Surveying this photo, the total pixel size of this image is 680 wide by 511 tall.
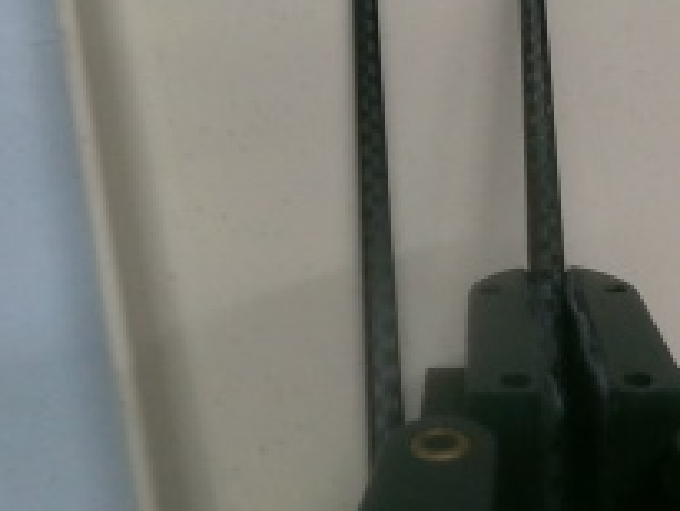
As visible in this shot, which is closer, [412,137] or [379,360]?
[379,360]

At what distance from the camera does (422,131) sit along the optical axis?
137 mm

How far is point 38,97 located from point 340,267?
0.059 m

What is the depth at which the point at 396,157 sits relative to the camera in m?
0.134

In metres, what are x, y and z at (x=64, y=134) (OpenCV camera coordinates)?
(-0.045, -0.020, 0.132)

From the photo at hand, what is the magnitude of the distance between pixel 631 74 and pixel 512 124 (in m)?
0.032

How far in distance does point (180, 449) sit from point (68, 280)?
0.107ft

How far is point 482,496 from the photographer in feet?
0.195

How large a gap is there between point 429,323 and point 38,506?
63 mm

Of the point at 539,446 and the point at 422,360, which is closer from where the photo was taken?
the point at 539,446

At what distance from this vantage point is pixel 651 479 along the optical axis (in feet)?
0.221

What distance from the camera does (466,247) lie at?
0.128 metres

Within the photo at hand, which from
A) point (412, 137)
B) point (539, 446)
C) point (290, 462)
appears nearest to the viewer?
point (539, 446)

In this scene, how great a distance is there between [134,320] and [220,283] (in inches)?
0.55

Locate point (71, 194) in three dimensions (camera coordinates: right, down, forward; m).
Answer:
(-0.043, -0.010, 0.128)

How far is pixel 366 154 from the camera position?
133 millimetres

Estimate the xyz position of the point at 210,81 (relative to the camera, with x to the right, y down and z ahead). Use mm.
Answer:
(-22, -31, 137)

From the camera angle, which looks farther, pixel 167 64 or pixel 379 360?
pixel 167 64

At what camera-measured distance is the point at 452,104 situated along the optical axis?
0.459 ft

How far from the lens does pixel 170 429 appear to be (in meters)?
0.113

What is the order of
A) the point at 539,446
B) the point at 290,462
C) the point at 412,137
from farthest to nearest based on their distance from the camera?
1. the point at 412,137
2. the point at 290,462
3. the point at 539,446

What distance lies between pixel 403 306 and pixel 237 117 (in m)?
0.045

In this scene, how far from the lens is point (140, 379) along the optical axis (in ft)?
0.382
